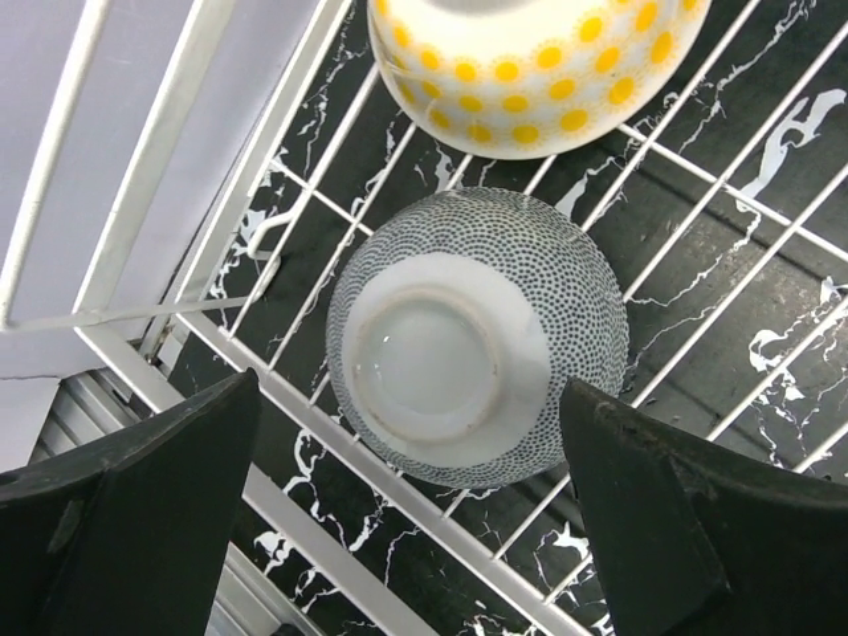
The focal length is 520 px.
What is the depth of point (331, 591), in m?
0.31
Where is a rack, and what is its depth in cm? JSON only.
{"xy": [247, 170], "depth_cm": 23.5}
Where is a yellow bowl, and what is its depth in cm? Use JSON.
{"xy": [537, 68], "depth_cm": 15.0}
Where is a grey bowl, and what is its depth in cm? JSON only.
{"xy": [477, 350], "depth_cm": 14.6}
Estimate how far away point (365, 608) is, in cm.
16.4
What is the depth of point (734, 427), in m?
0.22
